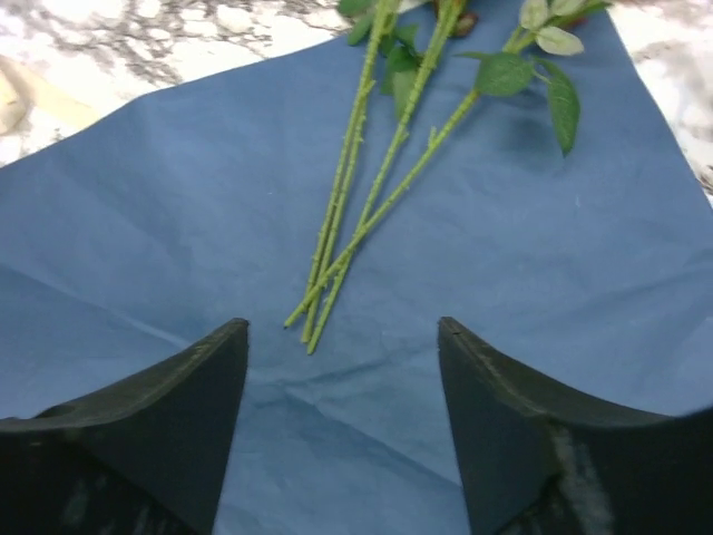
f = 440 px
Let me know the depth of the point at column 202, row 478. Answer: 10.3 cm
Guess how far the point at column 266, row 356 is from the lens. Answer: 34.7 cm
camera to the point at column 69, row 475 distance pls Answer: 5.7 cm
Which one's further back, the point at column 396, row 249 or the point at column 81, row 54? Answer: the point at column 81, row 54
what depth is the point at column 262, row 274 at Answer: 35.6 cm
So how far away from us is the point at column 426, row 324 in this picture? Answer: 32.7 cm
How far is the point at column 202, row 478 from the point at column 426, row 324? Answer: 24.0 cm
